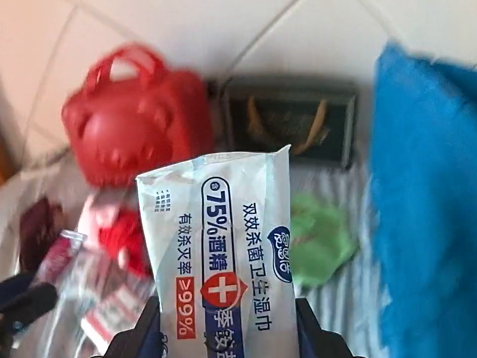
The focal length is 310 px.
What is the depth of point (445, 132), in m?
0.18
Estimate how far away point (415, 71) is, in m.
0.24
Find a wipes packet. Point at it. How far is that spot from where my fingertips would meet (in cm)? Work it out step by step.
Where the fingertips would meet: at (231, 308), depth: about 12.9 cm
Wipes packet: at (216, 214), depth: about 12.0 cm
Forward = object depth - fingertip depth = 12.0 - 12.9 = -0.9 cm
Right of the fingertips: about -0.6 cm
Down from the fingertips: about -3.9 cm
Distance = sqrt(forward^2 + right^2 + down^2) = sqrt((-0.9)^2 + (-0.6)^2 + (-3.9)^2) = 4.0 cm
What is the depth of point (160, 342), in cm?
10.0
